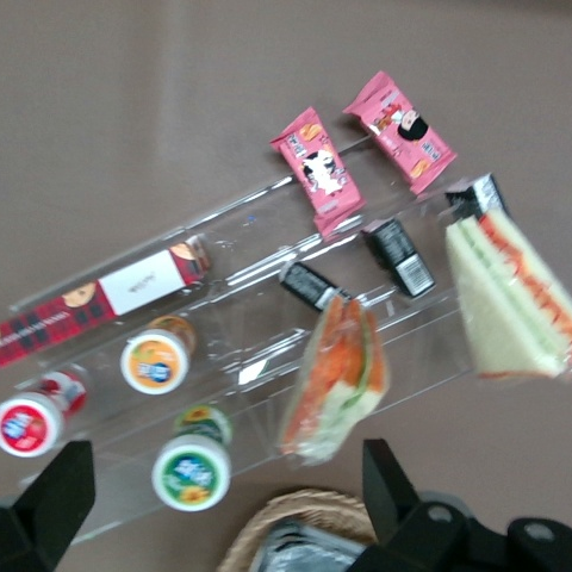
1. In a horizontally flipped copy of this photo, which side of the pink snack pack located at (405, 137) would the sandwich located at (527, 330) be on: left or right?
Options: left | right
left
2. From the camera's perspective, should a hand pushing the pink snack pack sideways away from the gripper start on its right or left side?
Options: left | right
left
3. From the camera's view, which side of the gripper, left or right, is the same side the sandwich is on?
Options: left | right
right
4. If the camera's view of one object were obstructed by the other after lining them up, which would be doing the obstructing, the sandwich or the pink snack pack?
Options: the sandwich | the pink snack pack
the sandwich
